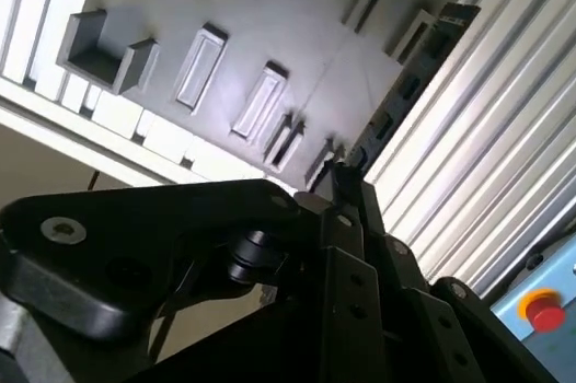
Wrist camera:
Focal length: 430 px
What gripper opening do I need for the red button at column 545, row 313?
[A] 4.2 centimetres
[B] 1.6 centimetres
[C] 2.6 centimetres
C
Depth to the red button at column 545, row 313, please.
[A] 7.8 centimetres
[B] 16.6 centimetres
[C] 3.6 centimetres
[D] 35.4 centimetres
D
